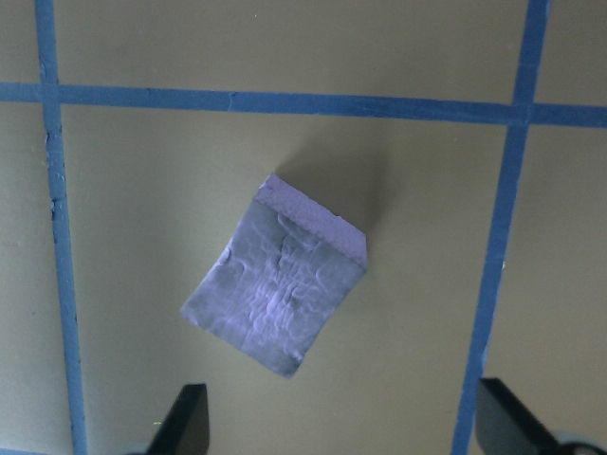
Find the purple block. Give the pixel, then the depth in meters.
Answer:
(275, 289), 0.179 meters

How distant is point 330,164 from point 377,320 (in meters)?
0.093

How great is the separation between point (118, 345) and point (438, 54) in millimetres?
247

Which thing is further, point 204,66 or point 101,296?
point 101,296

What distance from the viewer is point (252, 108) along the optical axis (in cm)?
22.9

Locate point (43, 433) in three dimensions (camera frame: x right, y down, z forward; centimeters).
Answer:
(-17.8, 13.9, 29.4)

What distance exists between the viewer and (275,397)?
269 mm

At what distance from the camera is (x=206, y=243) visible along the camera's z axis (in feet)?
0.818

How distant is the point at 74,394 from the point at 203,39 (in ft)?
0.770

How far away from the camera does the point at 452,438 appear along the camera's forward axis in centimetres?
26.5

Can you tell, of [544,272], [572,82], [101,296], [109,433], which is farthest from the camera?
[109,433]

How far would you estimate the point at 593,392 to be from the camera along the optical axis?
24.8 centimetres

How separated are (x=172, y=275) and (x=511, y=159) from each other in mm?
196

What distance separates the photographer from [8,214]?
25.6 cm

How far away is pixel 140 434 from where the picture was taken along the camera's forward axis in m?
0.286

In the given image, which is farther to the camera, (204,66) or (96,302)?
(96,302)

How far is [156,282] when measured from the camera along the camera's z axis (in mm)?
258

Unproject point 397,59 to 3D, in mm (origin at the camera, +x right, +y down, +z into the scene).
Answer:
(45, -83, 216)
